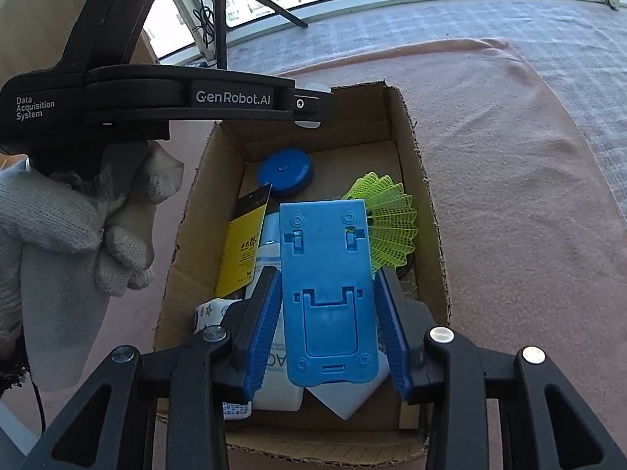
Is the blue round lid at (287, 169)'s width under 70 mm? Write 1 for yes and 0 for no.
1
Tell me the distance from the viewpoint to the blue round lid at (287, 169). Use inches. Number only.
11
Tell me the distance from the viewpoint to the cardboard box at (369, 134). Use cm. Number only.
28
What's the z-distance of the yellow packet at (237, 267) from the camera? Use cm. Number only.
22
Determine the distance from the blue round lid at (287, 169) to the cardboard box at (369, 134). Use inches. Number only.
3
